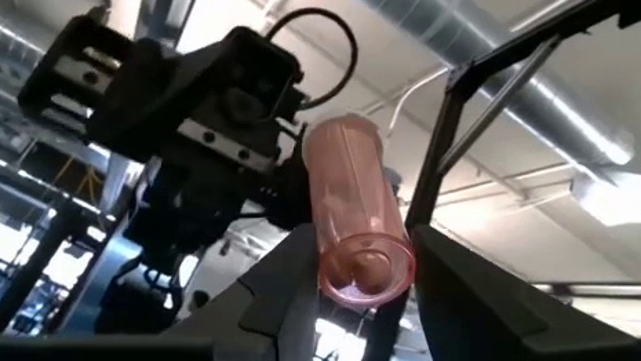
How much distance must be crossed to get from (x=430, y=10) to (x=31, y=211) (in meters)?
4.75

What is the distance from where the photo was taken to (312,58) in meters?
3.07

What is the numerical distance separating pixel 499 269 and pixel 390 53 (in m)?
2.94

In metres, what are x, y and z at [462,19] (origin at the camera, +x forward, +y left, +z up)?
(1.869, -0.600, 0.679)

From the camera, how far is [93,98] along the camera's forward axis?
0.21 metres

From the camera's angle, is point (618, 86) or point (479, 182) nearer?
point (618, 86)

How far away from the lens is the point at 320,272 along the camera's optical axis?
99 mm

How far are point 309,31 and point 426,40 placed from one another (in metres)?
1.15

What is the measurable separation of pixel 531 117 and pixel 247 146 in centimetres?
210.3

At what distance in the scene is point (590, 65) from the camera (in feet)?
7.54

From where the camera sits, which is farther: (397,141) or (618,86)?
(397,141)

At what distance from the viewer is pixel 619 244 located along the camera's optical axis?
3.44m

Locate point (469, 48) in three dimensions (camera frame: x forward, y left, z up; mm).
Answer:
(1955, -656, 581)

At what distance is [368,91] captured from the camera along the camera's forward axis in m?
3.25

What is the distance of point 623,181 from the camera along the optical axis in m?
2.34

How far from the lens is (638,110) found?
2410 millimetres
